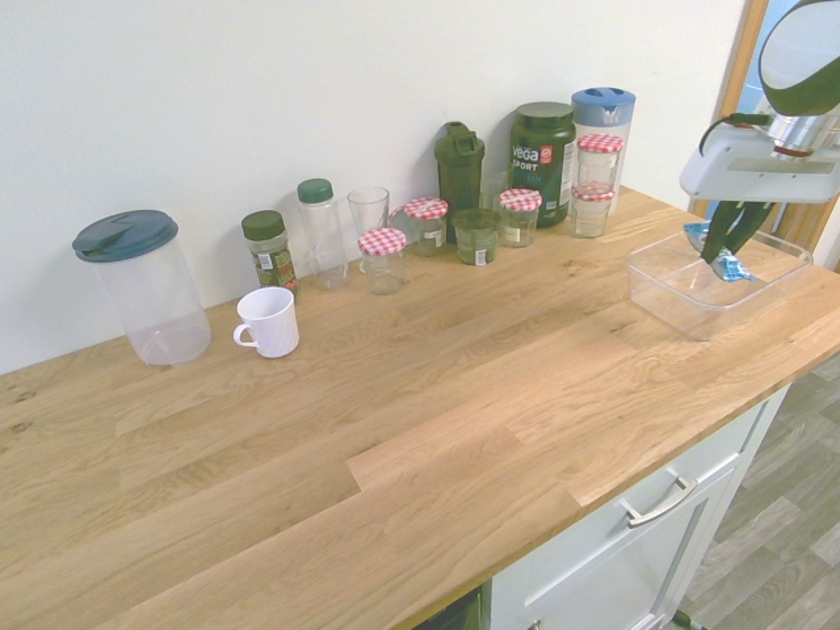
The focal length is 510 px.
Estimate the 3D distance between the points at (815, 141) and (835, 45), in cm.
17.3
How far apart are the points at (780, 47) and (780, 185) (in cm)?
21.6
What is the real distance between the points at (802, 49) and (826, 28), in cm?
1.9
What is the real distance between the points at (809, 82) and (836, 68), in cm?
2.0
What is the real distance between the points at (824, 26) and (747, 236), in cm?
30.0
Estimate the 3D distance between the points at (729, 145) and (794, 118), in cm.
6.4
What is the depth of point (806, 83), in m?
0.429
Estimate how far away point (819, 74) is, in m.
0.418
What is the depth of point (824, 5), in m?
0.414
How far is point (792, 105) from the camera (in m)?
0.451
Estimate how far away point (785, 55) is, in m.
0.438
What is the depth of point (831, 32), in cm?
40.6
